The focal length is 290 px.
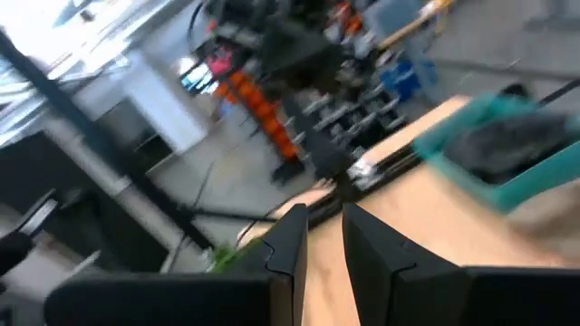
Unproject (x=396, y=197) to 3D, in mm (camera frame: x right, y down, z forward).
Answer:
(229, 72, 634)

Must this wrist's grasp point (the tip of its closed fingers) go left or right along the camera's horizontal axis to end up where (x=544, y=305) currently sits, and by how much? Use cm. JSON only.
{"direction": "right", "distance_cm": 1.9}

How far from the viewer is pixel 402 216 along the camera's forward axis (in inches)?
22.81

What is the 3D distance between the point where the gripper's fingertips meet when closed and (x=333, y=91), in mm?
228

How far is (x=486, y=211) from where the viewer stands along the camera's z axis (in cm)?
48.3

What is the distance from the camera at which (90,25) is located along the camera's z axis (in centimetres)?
360.3

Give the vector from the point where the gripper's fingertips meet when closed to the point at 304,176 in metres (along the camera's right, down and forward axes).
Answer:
(0.116, 0.085, 2.566)

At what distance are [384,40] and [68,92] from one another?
202.3 centimetres

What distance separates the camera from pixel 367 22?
2.053 meters

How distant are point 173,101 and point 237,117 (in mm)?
2546

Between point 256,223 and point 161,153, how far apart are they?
489.1 cm

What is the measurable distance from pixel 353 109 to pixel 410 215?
178.3 cm

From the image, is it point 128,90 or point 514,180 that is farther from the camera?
point 128,90

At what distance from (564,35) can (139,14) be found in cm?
463.0

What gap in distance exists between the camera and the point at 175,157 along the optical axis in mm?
5238

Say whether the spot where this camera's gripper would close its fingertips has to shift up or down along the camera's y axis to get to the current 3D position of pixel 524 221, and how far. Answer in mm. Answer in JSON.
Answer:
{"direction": "down", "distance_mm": 60}

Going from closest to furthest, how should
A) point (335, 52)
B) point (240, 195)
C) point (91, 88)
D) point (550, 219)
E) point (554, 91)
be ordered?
point (335, 52) < point (550, 219) < point (554, 91) < point (240, 195) < point (91, 88)

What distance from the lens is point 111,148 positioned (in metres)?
0.588

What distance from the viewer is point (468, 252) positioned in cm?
44.5

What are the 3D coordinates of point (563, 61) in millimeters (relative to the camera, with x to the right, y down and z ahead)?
(1944, -741, 2077)

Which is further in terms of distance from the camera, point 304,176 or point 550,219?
point 304,176

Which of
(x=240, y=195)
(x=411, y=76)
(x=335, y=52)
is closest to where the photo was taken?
(x=335, y=52)

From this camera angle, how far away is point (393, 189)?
66.2 cm

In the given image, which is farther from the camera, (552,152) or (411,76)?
(411,76)

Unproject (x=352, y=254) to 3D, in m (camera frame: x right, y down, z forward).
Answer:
(0.018, 0.027, 0.088)

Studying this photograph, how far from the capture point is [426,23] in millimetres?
2065

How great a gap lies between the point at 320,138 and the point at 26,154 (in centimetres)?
264.1
